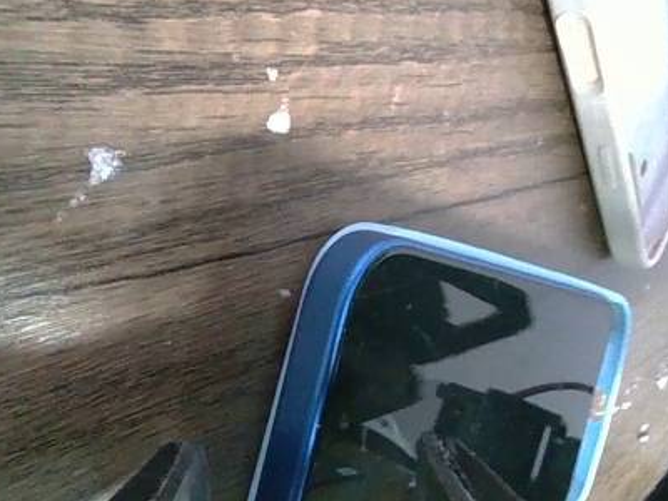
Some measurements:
[request] The spot at (x=19, y=425) or the spot at (x=343, y=486): which one is nearer the camera?
[reply] the spot at (x=19, y=425)
[request] Please report the distance between the lens and the spot at (x=555, y=416). No need to be exact. Write numbers in words.
[reply] nineteen centimetres
[request] Camera distance of the spot at (x=47, y=187)? No need to be exact. Write numbers in words.
[reply] eight centimetres
[request] What's the distance from my viewpoint to the spot at (x=87, y=14)? No need to be exact. Write numbers in words.
[reply] eight centimetres
[request] nearer the camera? the spot at (x=556, y=62) or the spot at (x=339, y=0)
[reply] the spot at (x=339, y=0)
[request] How far from the spot at (x=555, y=416) is the spot at (x=87, y=14)? No need to be exact. Write numbers in words.
[reply] sixteen centimetres
